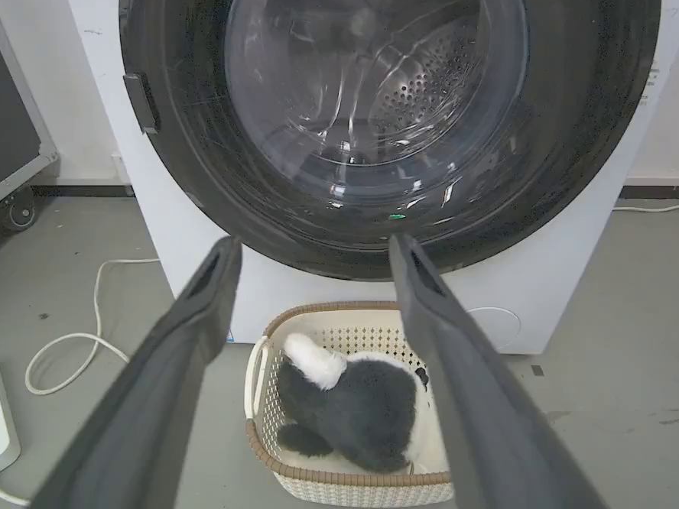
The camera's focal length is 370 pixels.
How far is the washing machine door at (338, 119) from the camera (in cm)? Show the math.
Physical size: about 47.5 cm
Endpoints: (138, 119), (631, 119)
Size in the image = 631 - 138 = 493 px
Depth = focal length * physical size / size in the image = 370 * 47.5 / 493 = 35.6 cm
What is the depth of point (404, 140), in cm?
46.7
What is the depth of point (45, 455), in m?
0.546
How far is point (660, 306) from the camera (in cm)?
71.2
